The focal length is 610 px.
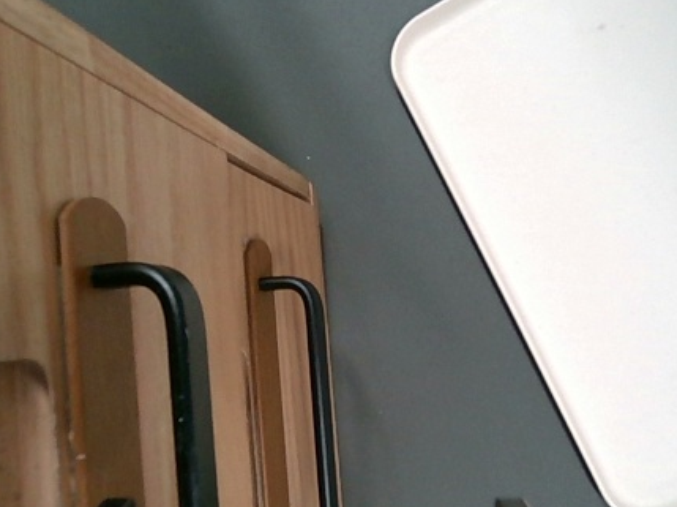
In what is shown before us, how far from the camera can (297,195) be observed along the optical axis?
1.383ft

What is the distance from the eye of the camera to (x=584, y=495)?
395mm

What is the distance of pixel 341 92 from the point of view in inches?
18.22

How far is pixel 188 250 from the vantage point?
0.829ft

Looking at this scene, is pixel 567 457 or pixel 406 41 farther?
pixel 406 41

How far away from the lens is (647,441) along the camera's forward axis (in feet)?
1.266

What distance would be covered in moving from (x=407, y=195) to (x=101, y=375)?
11.81 inches

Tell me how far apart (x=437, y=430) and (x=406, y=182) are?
0.589ft

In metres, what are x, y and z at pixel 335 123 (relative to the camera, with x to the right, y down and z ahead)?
(-0.002, -0.096, 0.463)

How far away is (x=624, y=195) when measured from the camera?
404 millimetres

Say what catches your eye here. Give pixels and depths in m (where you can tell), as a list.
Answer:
- cream tray (655,190): 0.399 m
- thin black wire handle (190,444)

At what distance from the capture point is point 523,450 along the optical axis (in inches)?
16.07

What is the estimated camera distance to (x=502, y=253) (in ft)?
1.382

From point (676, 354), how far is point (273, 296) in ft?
0.865

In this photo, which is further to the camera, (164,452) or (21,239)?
(164,452)

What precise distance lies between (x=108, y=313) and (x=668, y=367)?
0.353m

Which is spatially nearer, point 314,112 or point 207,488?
point 207,488

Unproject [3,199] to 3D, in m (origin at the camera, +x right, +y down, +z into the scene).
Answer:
(-0.086, -0.014, 0.158)
